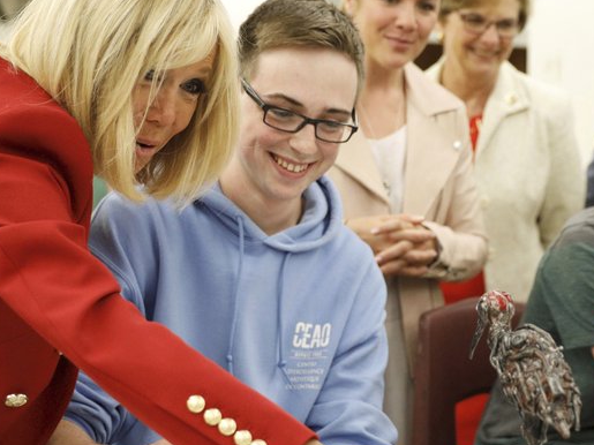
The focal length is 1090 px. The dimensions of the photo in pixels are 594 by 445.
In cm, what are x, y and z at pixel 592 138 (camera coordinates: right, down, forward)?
(112, -31, 413)

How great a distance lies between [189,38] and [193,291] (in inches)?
18.1

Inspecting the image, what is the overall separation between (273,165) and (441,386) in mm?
576

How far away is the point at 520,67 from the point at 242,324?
17.0ft

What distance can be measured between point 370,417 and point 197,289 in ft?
1.02

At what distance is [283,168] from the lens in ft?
5.40

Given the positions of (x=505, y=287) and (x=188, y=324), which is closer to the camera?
(x=188, y=324)

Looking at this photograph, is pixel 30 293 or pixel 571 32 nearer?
pixel 30 293

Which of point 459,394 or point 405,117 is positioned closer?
point 459,394

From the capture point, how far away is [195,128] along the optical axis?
1.39 metres

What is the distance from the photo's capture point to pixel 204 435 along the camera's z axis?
3.21 ft

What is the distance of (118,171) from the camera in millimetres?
1223

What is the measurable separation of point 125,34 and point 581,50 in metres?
3.25

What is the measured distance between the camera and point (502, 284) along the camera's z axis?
9.42 ft

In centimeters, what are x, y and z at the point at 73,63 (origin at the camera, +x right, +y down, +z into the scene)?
(-24, -17, 118)

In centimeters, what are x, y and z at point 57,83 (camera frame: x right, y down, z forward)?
(-26, -15, 118)

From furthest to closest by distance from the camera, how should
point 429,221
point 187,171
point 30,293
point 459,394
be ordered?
1. point 429,221
2. point 459,394
3. point 187,171
4. point 30,293

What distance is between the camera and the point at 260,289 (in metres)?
1.60

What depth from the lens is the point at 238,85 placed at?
4.51 ft

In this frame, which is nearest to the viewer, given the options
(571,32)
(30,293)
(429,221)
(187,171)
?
(30,293)

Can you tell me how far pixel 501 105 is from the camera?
2.93 meters

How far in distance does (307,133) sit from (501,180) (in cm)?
138

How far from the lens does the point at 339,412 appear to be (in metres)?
1.56
